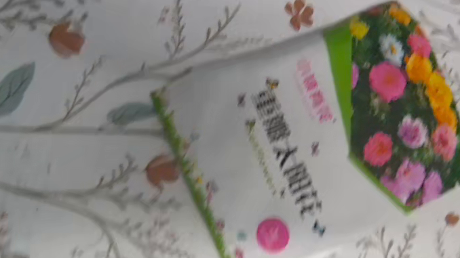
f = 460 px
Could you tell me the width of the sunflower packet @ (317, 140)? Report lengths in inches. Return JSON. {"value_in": 4.0}
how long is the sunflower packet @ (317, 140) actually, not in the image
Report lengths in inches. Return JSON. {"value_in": 5.8}
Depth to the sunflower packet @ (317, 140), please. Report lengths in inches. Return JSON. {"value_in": 9.1}
